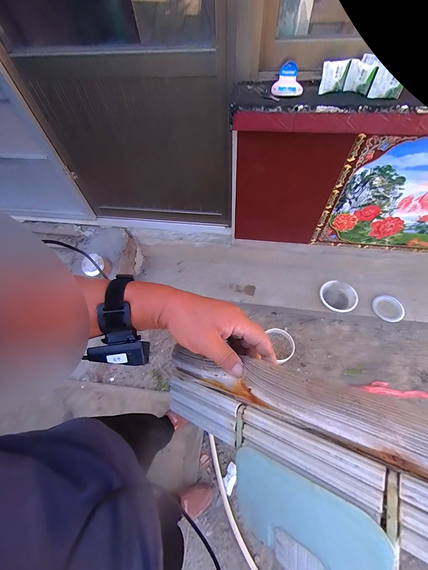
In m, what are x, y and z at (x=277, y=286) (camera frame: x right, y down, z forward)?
(0.371, 0.009, 1.396)

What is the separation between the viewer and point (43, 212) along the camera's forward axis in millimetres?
1661

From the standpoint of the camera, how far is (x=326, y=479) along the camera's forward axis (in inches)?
8.06

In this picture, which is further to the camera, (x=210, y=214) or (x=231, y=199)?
(x=210, y=214)

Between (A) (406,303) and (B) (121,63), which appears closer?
(B) (121,63)

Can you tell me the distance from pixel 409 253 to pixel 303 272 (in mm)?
501

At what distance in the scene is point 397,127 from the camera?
26.92 inches

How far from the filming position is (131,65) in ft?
2.247

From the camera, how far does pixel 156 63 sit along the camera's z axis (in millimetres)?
693

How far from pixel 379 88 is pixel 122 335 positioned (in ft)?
2.853

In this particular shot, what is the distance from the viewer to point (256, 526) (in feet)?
0.833

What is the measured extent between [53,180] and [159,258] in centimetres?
74.4

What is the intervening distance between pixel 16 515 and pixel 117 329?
0.168m

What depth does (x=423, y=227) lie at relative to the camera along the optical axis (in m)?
1.025

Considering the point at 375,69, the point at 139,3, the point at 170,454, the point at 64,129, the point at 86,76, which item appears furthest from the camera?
the point at 139,3

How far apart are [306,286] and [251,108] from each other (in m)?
0.963

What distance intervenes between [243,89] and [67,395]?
62.28 inches

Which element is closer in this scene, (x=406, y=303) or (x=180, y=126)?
(x=180, y=126)

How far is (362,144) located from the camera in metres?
0.774

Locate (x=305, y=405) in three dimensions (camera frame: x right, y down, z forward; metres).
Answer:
(0.084, 0.110, 0.217)

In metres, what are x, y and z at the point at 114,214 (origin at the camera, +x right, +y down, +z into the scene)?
(-0.609, -0.429, 1.446)

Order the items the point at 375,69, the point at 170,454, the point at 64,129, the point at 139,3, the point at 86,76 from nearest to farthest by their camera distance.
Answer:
the point at 375,69
the point at 86,76
the point at 64,129
the point at 170,454
the point at 139,3

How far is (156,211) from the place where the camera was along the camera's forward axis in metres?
1.339
